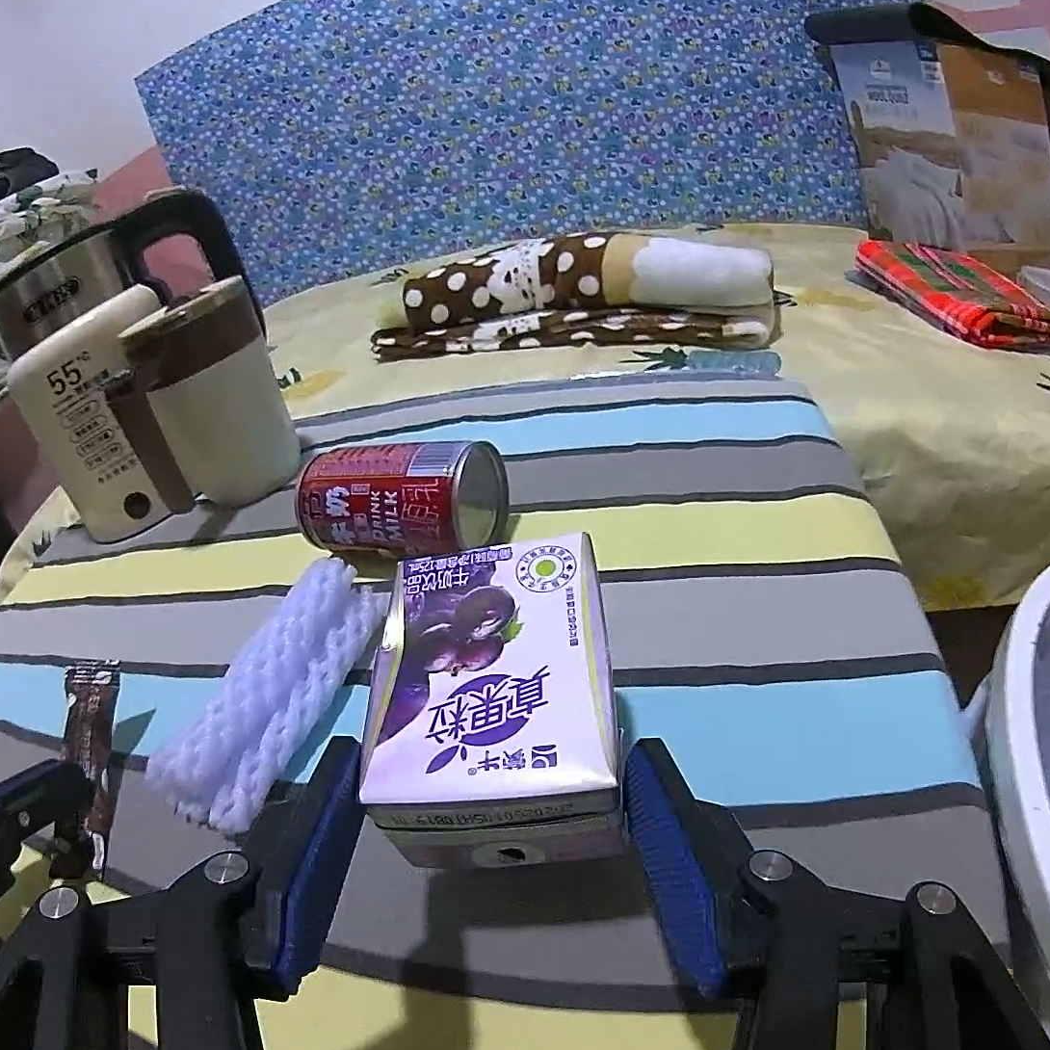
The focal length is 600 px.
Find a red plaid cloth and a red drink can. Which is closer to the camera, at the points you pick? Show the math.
Red plaid cloth: at (946, 286), depth ≈ 54.5 cm
Red drink can: at (406, 499), depth ≈ 23.0 cm
Compare the depths: 23.0 < 54.5
Closer to the camera: red drink can
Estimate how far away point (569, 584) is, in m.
0.133
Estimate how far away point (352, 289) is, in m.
1.157
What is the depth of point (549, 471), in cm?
29.9
